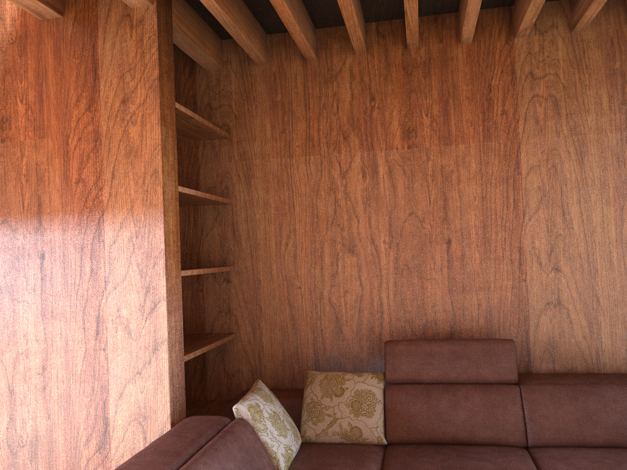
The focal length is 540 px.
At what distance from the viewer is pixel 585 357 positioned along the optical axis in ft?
9.00

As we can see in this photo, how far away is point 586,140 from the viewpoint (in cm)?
276

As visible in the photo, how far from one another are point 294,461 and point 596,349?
1.60 m

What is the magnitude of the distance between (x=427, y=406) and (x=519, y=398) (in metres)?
0.42

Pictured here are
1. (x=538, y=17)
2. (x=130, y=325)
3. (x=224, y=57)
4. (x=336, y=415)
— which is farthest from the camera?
(x=224, y=57)

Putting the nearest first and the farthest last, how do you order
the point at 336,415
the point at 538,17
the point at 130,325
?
the point at 130,325
the point at 336,415
the point at 538,17

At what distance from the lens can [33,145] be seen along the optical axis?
2386mm

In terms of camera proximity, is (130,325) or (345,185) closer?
(130,325)

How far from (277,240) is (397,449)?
1.26m

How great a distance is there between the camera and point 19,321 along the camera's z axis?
238cm

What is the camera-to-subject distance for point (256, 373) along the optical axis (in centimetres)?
305

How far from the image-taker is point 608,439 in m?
2.36

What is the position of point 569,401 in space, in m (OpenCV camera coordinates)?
(1.12, 0.74, 2.46)

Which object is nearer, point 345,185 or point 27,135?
point 27,135

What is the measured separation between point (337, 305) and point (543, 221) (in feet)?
3.82

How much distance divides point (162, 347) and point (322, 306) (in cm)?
100

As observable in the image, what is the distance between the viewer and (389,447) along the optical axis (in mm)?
2512

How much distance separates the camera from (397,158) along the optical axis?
294cm

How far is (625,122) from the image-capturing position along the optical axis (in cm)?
273

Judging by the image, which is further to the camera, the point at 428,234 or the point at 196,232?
the point at 196,232

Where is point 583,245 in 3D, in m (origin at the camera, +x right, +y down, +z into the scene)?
(1.33, 0.04, 2.76)

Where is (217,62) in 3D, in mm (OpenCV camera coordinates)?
(-586, -985, 3035)

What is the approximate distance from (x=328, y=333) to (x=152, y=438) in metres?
1.08
